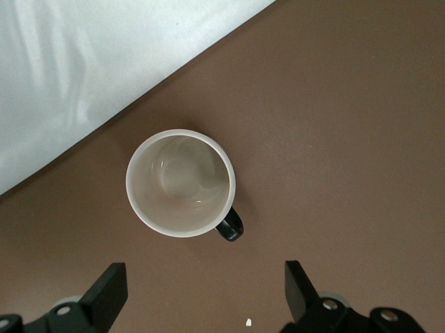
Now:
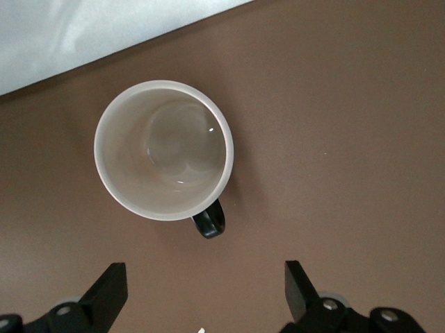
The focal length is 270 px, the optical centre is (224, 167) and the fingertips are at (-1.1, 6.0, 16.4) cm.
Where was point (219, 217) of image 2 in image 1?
[237, 222]
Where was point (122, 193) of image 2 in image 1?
[156, 223]
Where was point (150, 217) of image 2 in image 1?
[182, 236]
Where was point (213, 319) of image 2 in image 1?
[256, 310]
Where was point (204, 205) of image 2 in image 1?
[222, 215]
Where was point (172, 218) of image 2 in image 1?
[200, 232]
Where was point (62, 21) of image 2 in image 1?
[72, 100]
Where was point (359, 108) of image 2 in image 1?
[328, 102]
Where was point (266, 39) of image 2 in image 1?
[236, 68]
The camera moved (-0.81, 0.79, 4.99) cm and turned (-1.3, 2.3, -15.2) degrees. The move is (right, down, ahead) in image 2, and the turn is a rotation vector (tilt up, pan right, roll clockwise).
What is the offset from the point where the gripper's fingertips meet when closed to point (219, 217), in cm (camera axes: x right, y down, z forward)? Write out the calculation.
Same point in image 1: (237, 222)
Lens distortion: small
Without the rotation = (237, 222) rotated by (1.3, -2.3, 15.2) degrees = (212, 216)
Shift in x = 212 - 219 = -7 px, too small to triangulate
Depth by eye: about 21.9 cm
Right of the camera = (x - centre x) * depth / focal length = (219 - 224) * 21.9 / 270 = -0.4 cm
Down from the camera = (y - centre y) * depth / focal length = (217 - 167) * 21.9 / 270 = 4.1 cm
Offset = (right, down, depth) - fingertips = (-0.4, 4.1, 21.9) - (-1.1, 6.0, 16.4) = (0.7, -1.9, 5.5) cm
Between the fingers? no
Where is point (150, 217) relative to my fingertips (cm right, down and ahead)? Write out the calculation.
Same point in image 1: (182, 236)
Lens distortion: small
Without the rotation = (182, 236) rotated by (1.3, -2.3, 15.2) degrees = (155, 215)
Shift in x = 155 - 150 = 5 px, too small to triangulate
Depth by eye: about 18.4 cm
Right of the camera = (x - centre x) * depth / focal length = (150 - 224) * 18.4 / 270 = -5.0 cm
Down from the camera = (y - centre y) * depth / focal length = (217 - 167) * 18.4 / 270 = 3.4 cm
Offset = (right, down, depth) - fingertips = (-5.0, 3.4, 18.4) - (-1.1, 6.0, 16.4) = (-3.9, -2.6, 2.0) cm
Between the fingers? no
